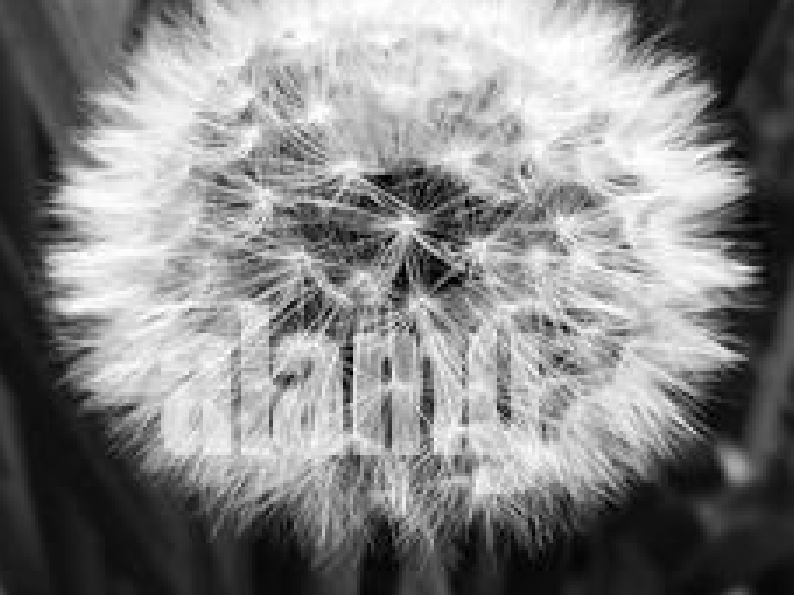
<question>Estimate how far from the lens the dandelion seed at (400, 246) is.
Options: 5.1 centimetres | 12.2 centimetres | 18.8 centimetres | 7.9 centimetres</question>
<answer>18.8 centimetres</answer>
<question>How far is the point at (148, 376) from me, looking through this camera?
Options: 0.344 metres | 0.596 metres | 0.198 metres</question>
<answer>0.198 metres</answer>
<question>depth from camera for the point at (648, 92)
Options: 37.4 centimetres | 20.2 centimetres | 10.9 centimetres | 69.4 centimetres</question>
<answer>20.2 centimetres</answer>
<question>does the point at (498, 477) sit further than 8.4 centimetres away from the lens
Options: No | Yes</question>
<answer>Yes</answer>
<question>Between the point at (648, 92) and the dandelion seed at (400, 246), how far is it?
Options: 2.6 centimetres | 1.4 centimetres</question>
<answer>2.6 centimetres</answer>
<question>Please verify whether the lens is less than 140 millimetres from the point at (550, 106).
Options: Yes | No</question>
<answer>No</answer>
